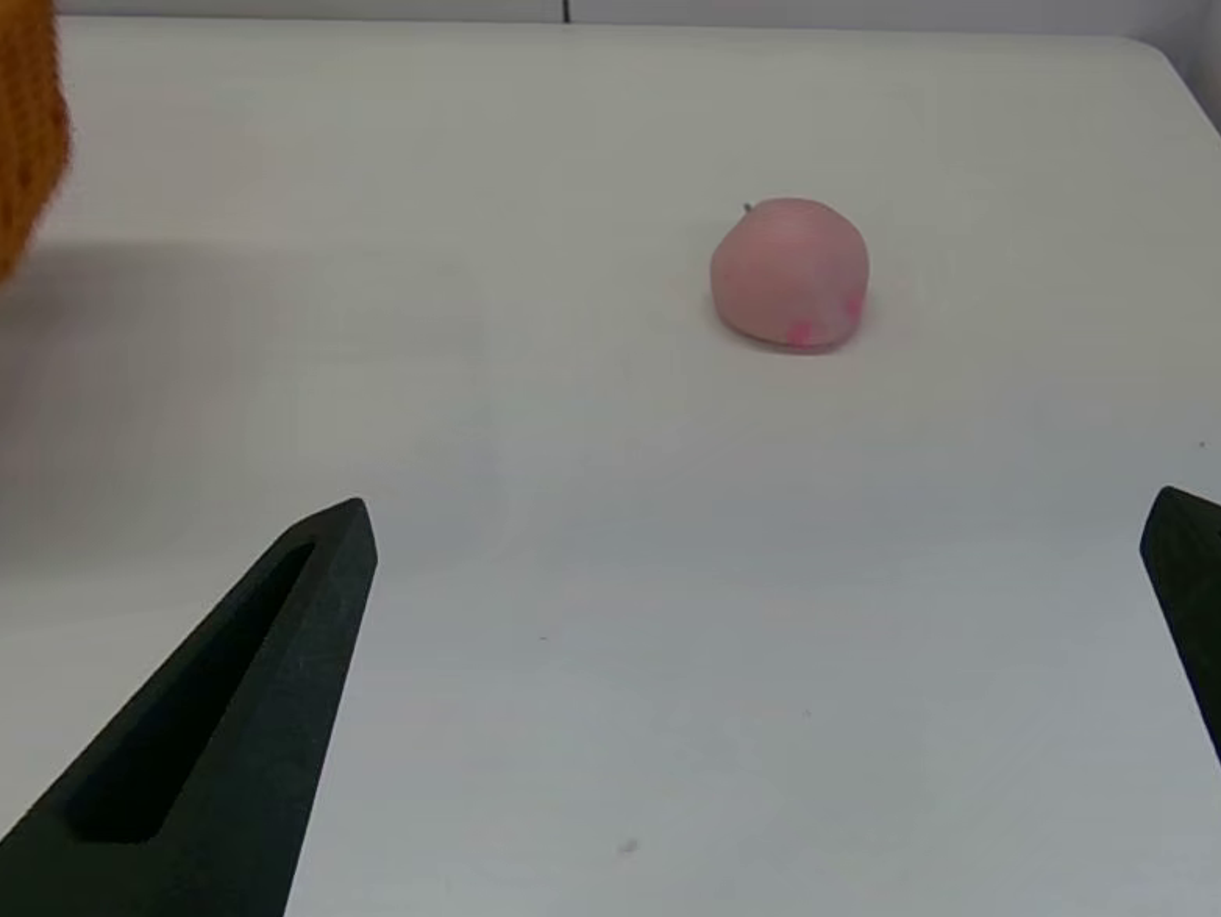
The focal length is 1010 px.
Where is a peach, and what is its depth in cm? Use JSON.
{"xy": [792, 274], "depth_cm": 39.5}
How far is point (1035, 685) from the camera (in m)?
0.300
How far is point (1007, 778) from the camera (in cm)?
27.9
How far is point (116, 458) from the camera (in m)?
0.368
